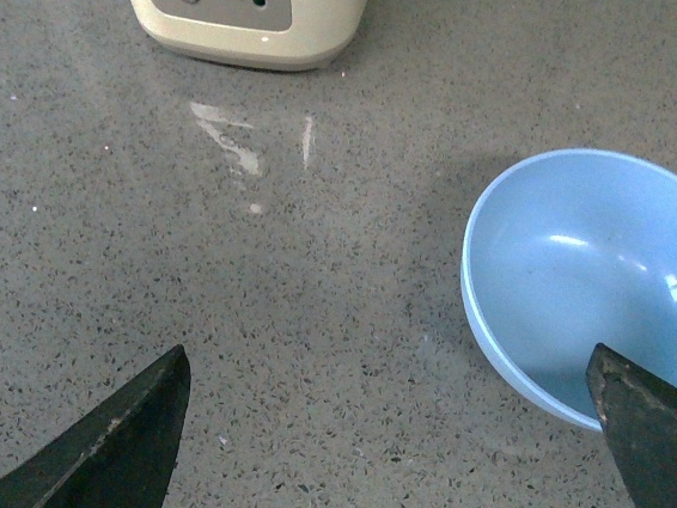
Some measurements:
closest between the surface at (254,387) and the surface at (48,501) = The surface at (48,501)
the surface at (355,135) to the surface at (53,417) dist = 22.5 cm
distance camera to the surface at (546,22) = 37.0 cm
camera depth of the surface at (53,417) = 21.7 cm
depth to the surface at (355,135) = 30.5 cm
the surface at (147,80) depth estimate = 32.4 cm
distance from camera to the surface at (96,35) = 34.5 cm
